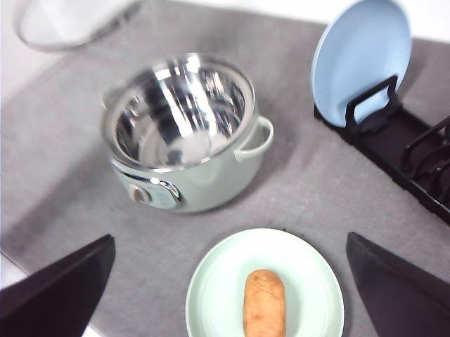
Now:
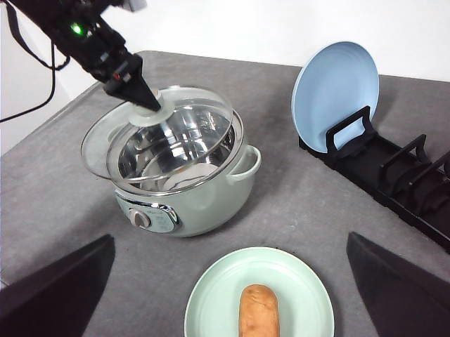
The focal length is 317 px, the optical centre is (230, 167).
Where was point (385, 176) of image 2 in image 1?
[409, 157]
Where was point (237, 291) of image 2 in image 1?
[242, 274]
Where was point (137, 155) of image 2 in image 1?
[135, 122]
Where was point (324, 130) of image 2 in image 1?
[344, 100]
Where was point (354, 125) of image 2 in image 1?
[377, 96]
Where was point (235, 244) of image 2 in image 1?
[240, 223]
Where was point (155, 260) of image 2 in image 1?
[155, 235]
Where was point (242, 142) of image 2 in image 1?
[253, 113]
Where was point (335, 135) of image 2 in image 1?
[356, 107]
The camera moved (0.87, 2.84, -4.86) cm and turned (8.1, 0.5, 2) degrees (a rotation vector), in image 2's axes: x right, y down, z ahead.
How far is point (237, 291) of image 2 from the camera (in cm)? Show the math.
In image 1: (242, 274)
Lens distortion: small
Without the rotation = (242, 274) rotated by (-8.1, -0.5, -2) degrees = (245, 326)
Shift in y = 326 − 291 = 35 px
Pixels from centre = 326 − 167 = 159 px
Depth = (focal length × move down − pixels from centre × move ahead) ÷ shift = (317 × 2.84 − 159 × (-4.86)) ÷ 35 = (900.28 − (-772.74)) ÷ 35 = 1673.02 ÷ 35 = 47.8 cm
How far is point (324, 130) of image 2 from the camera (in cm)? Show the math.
In image 1: (344, 100)
Lens distortion: small
Without the rotation = (344, 100) rotated by (-8.1, -0.5, -2) degrees = (337, 142)
Shift in x = 337 − 324 = 13 px
Pixels from centre = 337 − 230 = 107 px
Depth = (focal length × move right − pixels from centre × move ahead) ÷ shift = (317 × 0.87 − 107 × (-4.86)) ÷ 13 = (275.79 − (-520.02)) ÷ 13 = 795.81 ÷ 13 = 61.2 cm
